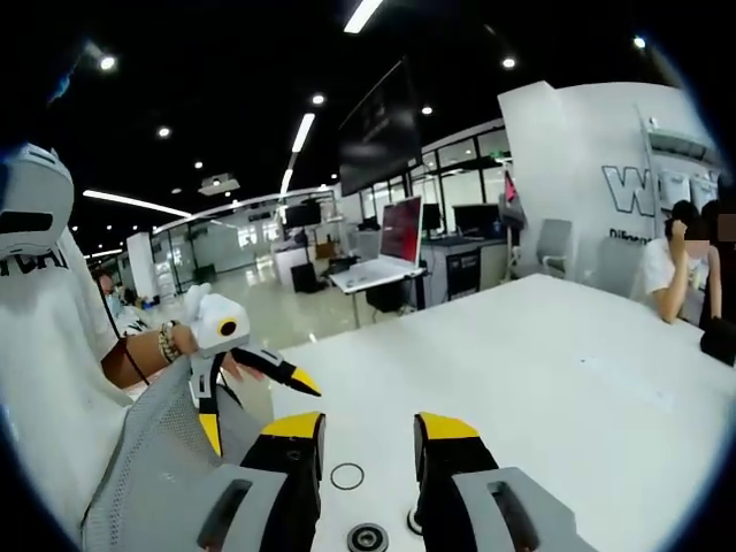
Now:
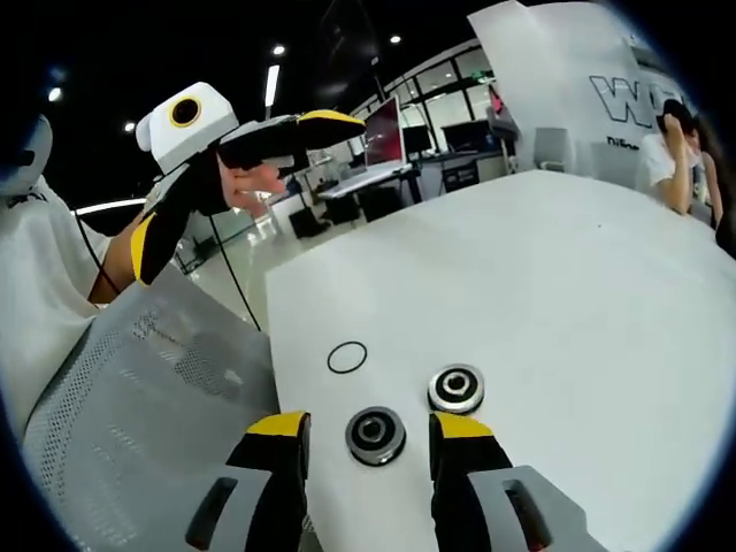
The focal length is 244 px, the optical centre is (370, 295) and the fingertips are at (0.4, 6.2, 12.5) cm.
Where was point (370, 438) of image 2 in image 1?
[365, 543]
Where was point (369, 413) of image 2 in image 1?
[365, 527]
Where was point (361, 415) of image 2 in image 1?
[359, 528]
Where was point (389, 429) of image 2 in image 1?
[379, 539]
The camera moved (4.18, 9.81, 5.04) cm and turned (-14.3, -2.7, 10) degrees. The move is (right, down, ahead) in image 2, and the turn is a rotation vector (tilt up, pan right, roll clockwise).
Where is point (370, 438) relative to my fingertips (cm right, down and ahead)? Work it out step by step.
Match in image 1: (365, 543)
Lens distortion: too large to triangulate
Depth by eye ≈ 14.4 cm
Right of the camera ≈ 0.0 cm
Down from the camera ≈ 9.7 cm
From the fingertips = (right, down, depth) − fingertips = (0.0, 9.7, 14.4) − (0.4, 6.2, 12.5) = (-0.4, 3.5, 1.9) cm
Would closing now pinch that exact spot? no
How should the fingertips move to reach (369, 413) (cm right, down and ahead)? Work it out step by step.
Match in image 1: (365, 527)
Lens distortion: too large to triangulate
Depth by eye ≈ 16.2 cm
Right of the camera ≈ -0.1 cm
Down from the camera ≈ 8.6 cm
From the fingertips = (right, down, depth) − fingertips = (-0.1, 8.6, 16.2) − (0.4, 6.2, 12.5) = (-0.5, 2.4, 3.7) cm
Would closing now pinch that exact spot? no
